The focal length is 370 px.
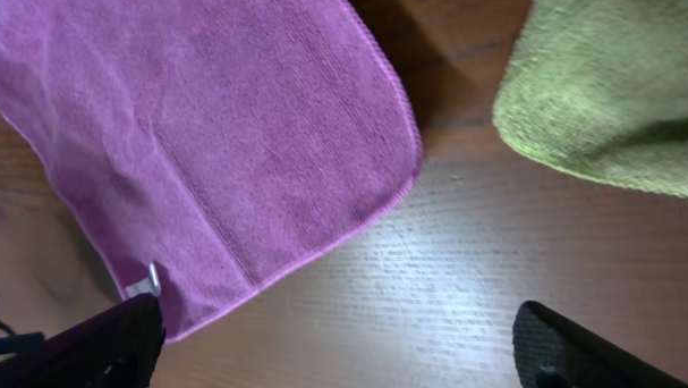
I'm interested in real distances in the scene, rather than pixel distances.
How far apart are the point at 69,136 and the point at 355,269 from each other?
10.35 inches

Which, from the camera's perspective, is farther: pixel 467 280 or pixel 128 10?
pixel 128 10

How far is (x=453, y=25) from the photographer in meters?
0.153

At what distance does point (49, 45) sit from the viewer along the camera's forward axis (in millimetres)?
271

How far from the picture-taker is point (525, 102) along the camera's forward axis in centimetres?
13.8

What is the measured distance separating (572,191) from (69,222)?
1.340 feet

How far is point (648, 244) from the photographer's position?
0.492 feet

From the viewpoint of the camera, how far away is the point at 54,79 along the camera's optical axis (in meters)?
0.282

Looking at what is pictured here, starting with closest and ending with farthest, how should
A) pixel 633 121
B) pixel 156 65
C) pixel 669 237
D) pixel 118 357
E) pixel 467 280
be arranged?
pixel 118 357 → pixel 633 121 → pixel 669 237 → pixel 467 280 → pixel 156 65

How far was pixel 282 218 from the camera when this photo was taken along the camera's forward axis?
0.226m

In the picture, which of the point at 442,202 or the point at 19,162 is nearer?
the point at 442,202

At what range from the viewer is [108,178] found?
29.0cm

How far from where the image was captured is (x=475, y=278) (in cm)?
18.7

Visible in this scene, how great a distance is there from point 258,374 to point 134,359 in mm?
237

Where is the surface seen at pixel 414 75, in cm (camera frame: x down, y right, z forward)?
(-5.4, 3.2, 16.7)

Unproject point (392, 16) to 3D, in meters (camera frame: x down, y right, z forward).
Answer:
(-0.079, 0.022, 0.162)

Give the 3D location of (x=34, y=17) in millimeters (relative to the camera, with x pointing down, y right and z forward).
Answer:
(-133, -233, 268)

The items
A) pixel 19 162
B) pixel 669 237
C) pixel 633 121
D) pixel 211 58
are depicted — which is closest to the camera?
pixel 633 121

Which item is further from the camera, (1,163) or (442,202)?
(1,163)

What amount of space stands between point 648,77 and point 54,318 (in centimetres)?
58.0

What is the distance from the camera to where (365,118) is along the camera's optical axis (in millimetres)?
180

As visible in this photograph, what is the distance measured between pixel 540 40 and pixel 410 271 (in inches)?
4.93

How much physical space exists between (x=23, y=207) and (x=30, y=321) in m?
0.199
